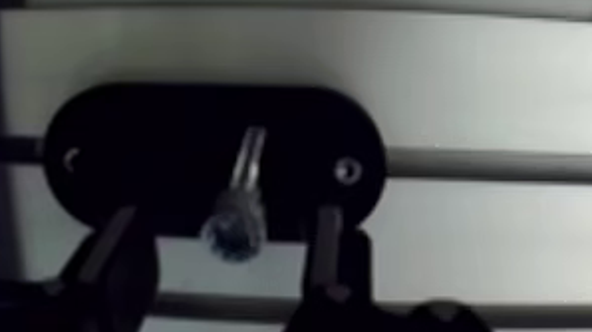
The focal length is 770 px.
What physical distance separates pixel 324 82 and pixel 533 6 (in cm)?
6.7

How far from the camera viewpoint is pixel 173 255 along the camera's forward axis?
0.791 ft

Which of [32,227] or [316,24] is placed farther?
[32,227]

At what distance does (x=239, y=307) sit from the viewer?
249 millimetres

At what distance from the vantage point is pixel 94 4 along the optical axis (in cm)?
22.8

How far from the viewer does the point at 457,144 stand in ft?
0.736

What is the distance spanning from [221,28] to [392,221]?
78 millimetres

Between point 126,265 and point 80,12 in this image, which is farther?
point 80,12

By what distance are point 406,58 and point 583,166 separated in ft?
0.218

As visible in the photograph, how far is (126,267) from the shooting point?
6.24 inches

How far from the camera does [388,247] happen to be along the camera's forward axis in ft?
0.769

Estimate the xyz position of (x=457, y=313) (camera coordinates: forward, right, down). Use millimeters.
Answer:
(125, 27, 25)

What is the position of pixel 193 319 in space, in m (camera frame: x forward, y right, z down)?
(0.247, -0.034, 0.050)

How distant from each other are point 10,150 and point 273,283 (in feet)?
0.321

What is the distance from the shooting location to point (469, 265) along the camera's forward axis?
0.766 feet

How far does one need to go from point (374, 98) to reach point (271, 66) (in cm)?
3.2

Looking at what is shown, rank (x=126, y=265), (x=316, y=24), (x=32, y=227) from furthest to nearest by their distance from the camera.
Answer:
(x=32, y=227)
(x=316, y=24)
(x=126, y=265)

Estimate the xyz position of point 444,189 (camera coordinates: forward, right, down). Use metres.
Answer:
(0.229, 0.045, 0.007)

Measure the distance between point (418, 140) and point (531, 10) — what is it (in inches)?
2.06

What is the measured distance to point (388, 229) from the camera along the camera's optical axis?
0.765ft

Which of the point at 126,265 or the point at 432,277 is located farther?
the point at 432,277

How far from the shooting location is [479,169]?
0.232m

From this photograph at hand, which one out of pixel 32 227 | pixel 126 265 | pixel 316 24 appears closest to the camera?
pixel 126 265
